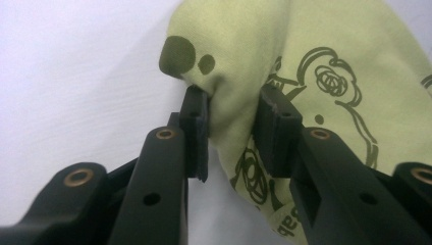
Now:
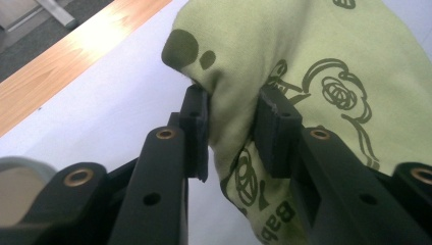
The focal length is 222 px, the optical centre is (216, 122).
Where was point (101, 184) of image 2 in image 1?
on the gripper
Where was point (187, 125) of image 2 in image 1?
on the gripper
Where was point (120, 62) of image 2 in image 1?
out of view
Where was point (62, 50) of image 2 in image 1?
out of view
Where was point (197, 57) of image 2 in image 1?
moved
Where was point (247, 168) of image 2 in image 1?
moved
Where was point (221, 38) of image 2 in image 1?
moved
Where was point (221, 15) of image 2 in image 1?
moved
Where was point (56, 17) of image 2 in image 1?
out of view
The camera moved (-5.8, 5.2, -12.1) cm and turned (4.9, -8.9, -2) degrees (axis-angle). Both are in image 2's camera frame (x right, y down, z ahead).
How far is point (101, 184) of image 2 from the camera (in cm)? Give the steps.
Same point in image 1: it moves with the camera, so can't triangulate
Depth by eye ≈ 5.9 cm
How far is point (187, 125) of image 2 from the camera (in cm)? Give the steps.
Same point in image 1: it moves with the camera, so can't triangulate
Depth by eye ≈ 8.1 cm
